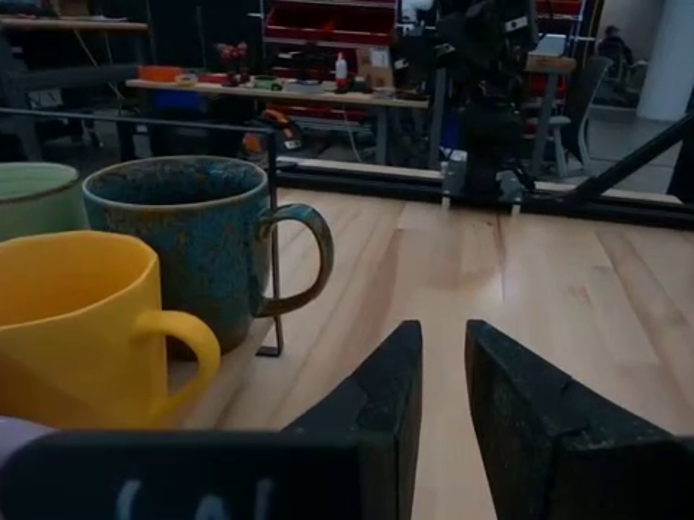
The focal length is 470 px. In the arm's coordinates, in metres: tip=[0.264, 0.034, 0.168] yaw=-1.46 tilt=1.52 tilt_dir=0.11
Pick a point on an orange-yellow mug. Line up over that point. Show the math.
Orange-yellow mug: pixel (60, 325)
Spot straight below the gripper: below the picture
Error right in the picture ≈ -0.140 m
Error up in the picture ≈ 0.057 m
Picture right, in the arm's axes = (cos(yaw), sin(yaw)) = (cos(-1.46), sin(-1.46)) = (0.111, -0.994)
Picture up, in the arm's axes = (-sin(yaw), cos(yaw)) = (0.994, 0.111)
Move = error right · picture right + error up · picture up = -0.140 · (0.111, -0.994) + 0.057 · (0.994, 0.111) = (0.041, 0.145) m
New position = tip + move = (0.264, 0.034) + (0.041, 0.145) = (0.305, 0.179) m
Length of the move = √(0.041² + 0.145²) = 0.151 m
Lined up already (within 0.02 m)? 0.151 ≥ 0.02, so no
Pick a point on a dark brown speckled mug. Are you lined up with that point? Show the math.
Dark brown speckled mug: pixel (180, 237)
Spot straight below the gripper: below the picture
Error right in the picture ≈ -0.129 m
Error up in the picture ≈ 0.135 m
Picture right, in the arm's axes = (cos(yaw), sin(yaw)) = (cos(-1.46), sin(-1.46)) = (0.111, -0.994)
Picture up, in the arm's axes = (-sin(yaw), cos(yaw)) = (0.994, 0.111)
Move = error right · picture right + error up · picture up = -0.129 · (0.111, -0.994) + 0.135 · (0.994, 0.111) = (0.120, 0.143) m
New position = tip + move = (0.264, 0.034) + (0.120, 0.143) = (0.384, 0.177) m
Length of the move = √(0.120² + 0.143²) = 0.187 m
Lined up (within 0.02 m)? 0.187 ≥ 0.02, so no
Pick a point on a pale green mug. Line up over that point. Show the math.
Pale green mug: pixel (7, 195)
Spot straight below the gripper: below the picture
Error right in the picture ≈ -0.255 m
Error up in the picture ≈ 0.181 m
Picture right, in the arm's axes = (cos(yaw), sin(yaw)) = (cos(-1.46), sin(-1.46)) = (0.111, -0.994)
Picture up, in the arm's axes = (-sin(yaw), cos(yaw)) = (0.994, 0.111)
Move = error right · picture right + error up · picture up = -0.255 · (0.111, -0.994) + 0.181 · (0.994, 0.111) = (0.152, 0.274) m
New position = tip + move = (0.264, 0.034) + (0.152, 0.274) = (0.416, 0.308) m
Length of the move = √(0.152² + 0.274²) = 0.313 m
Lined up already (within 0.02 m)? 0.313 ≥ 0.02, so no
